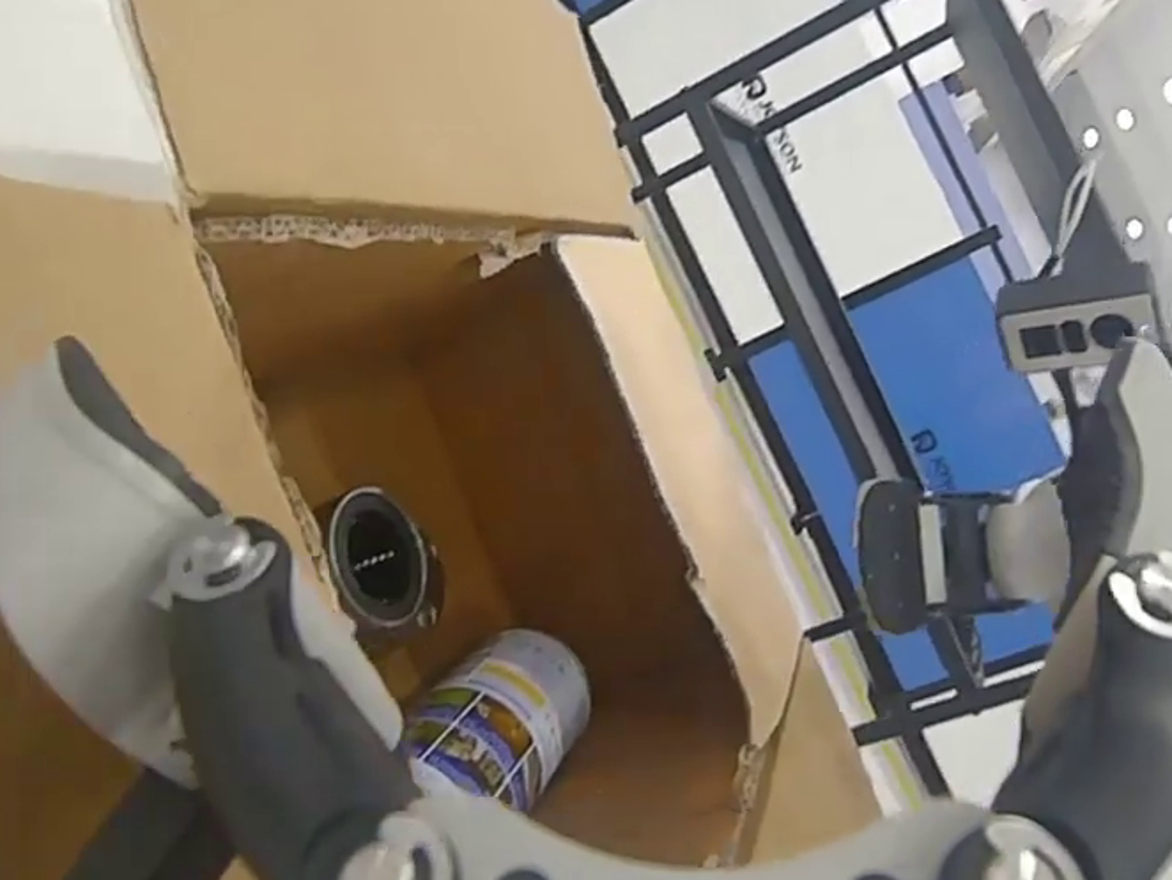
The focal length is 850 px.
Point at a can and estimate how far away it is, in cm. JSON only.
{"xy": [498, 726], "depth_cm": 33.2}
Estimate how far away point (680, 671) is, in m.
0.395
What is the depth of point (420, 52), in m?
0.279
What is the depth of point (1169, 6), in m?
6.586
